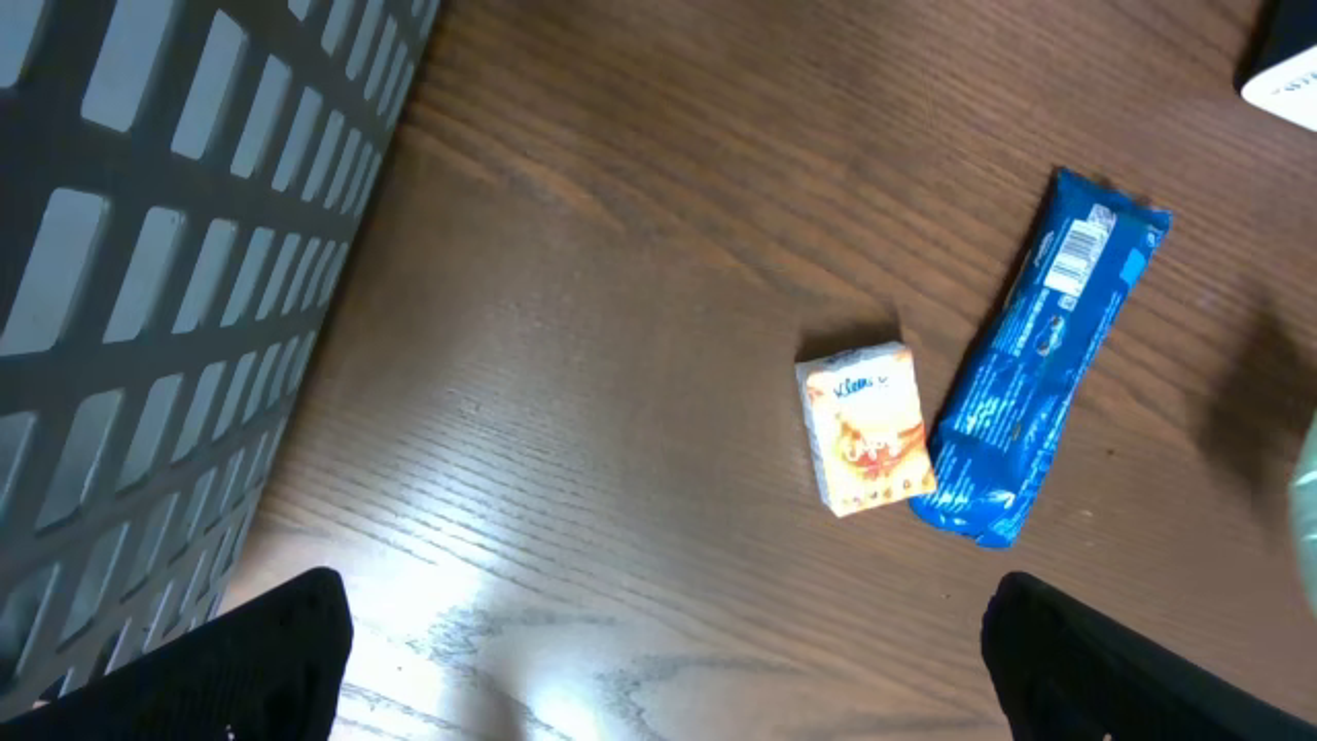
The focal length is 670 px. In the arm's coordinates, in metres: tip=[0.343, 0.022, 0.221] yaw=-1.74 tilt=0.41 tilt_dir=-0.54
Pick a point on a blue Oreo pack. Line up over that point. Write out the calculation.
Blue Oreo pack: at (994, 441)
Where the gripper would land: (584, 406)
Offset right in the picture ~ 0.201 m
Offset up in the picture ~ -0.014 m
Picture right, in the arm's axes = (cos(yaw), sin(yaw)) = (cos(-1.74), sin(-1.74)) = (-0.168, -0.986)
Picture up, in the arm's axes = (-sin(yaw), cos(yaw)) = (0.986, -0.168)
Move = offset right * picture right + offset up * picture up = 0.201 * (-0.168, -0.986) + (-0.014) * (0.986, -0.168) = (-0.048, -0.196) m
New position = tip + move = (0.343, 0.022) + (-0.048, -0.196) = (0.295, -0.174) m
Distance to move = sqrt((-0.048)**2 + (-0.196)**2) = 0.202 m
Lined up to begin with (within 0.02 m)? 0.202 >= 0.02, so no
